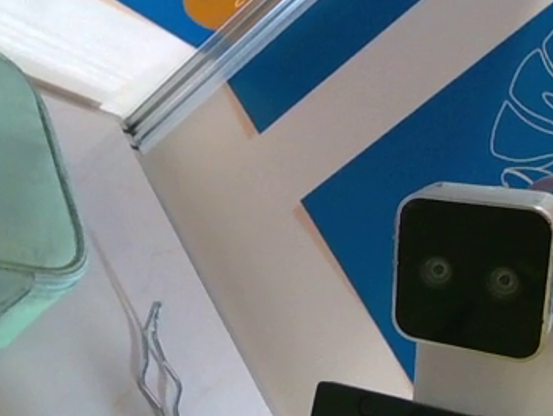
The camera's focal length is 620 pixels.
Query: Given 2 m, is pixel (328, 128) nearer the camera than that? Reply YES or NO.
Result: YES
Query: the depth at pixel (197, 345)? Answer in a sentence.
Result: In camera coordinates, pixel (197, 345) has a depth of 0.651 m.
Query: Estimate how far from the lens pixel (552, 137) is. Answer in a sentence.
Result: From the look of it, pixel (552, 137) is 0.658 m from the camera.
